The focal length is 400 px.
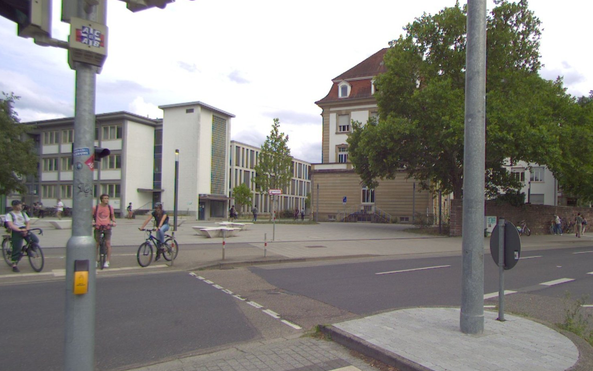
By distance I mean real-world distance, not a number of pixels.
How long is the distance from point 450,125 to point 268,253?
14.9m

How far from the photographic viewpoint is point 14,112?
63.3ft

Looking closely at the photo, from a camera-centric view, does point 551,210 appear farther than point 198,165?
No

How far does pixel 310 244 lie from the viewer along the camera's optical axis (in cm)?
1568

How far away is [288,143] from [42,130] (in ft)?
113

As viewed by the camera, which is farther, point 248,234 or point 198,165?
point 198,165

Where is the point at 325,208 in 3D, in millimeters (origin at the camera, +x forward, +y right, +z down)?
(47759, 3596, 2662)

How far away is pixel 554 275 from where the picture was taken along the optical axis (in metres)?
9.04

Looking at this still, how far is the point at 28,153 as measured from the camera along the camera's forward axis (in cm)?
1996

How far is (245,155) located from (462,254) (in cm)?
7091

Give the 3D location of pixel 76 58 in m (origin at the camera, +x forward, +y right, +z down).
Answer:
(2.47, -1.29, -0.71)

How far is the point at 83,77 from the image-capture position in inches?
98.9

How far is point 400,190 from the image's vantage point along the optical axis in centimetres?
4372

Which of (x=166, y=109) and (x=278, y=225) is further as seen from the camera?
(x=166, y=109)

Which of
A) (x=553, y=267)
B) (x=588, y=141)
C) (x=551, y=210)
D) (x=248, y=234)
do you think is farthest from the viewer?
(x=551, y=210)

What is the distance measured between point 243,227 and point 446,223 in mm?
15620

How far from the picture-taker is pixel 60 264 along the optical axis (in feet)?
34.1

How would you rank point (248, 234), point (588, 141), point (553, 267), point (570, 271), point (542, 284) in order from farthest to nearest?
1. point (588, 141)
2. point (248, 234)
3. point (553, 267)
4. point (570, 271)
5. point (542, 284)

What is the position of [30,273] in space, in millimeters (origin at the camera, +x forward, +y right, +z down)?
(9363, -5993, 1922)

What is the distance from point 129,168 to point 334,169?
23.5 metres

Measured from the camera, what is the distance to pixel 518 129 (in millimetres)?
22154

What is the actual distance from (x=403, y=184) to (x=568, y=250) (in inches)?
1129

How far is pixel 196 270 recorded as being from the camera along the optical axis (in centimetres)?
993
